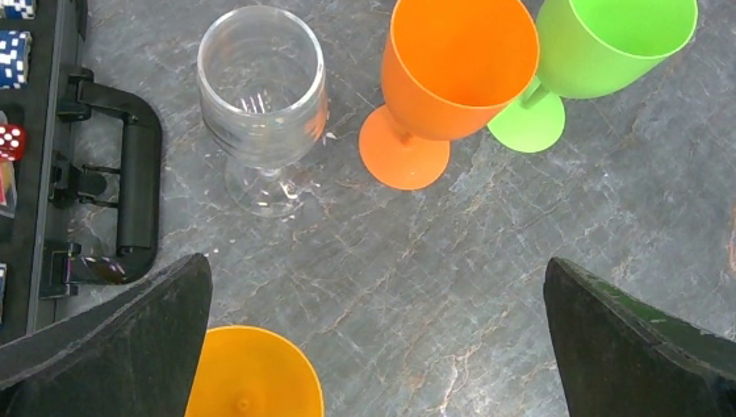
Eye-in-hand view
<question>From where this photo was taken, how far away is pixel (151, 274)?</question>
<answer>about 40.6 centimeters</answer>
<question>What is the distance between the camera and pixel (139, 208)?</question>
<answer>about 39.7 centimeters</answer>
<question>In the actual world, pixel (621, 262) is how far from pixel (335, 20)?</question>
<answer>about 31.1 centimeters</answer>
<question>am i right that pixel (335, 20) is further from camera than pixel (34, 387)</question>
<answer>yep</answer>
